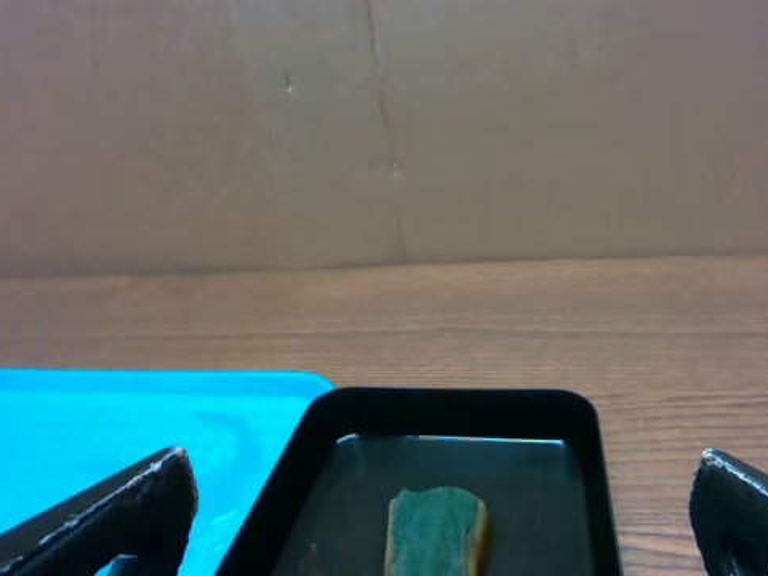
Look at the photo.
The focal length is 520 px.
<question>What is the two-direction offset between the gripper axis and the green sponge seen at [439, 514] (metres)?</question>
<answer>left by 0.001 metres / down by 0.147 metres</answer>
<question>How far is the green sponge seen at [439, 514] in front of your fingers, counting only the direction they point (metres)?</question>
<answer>0.123 metres</answer>
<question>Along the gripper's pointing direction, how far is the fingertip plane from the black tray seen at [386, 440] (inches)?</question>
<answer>8.4 inches</answer>
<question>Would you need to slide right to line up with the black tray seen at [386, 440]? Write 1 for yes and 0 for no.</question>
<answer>0</answer>
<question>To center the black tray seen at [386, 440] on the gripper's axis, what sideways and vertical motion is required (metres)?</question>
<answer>left by 0.039 metres / down by 0.179 metres</answer>
